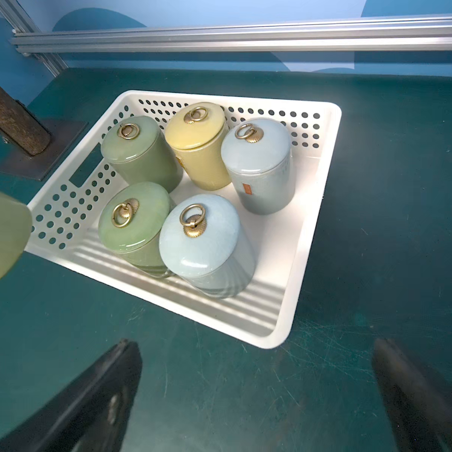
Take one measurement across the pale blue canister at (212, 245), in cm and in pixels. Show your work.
Physical size ~ 7.6 cm
Opposite edges: (166, 265), (244, 232)
Size in pixels = sqrt((244 - 166)**2 + (265 - 232)**2) = 85 px
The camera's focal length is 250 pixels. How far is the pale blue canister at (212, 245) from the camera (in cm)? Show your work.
Depth = focal length * physical size / size in pixels = 250 * 7.6 / 85 = 22.4 cm
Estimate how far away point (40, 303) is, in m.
0.336
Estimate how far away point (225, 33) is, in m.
0.462
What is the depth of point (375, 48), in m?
0.374
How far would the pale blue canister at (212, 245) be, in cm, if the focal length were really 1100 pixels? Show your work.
Depth = focal length * physical size / size in pixels = 1100 * 7.6 / 85 = 98.4 cm
